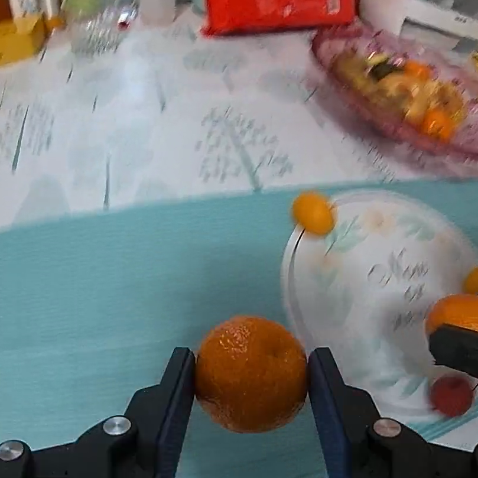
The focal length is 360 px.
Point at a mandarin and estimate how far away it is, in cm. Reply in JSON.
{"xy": [251, 381], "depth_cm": 10.2}
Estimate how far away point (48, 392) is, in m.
0.199
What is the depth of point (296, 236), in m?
0.283
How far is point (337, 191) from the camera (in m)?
0.314
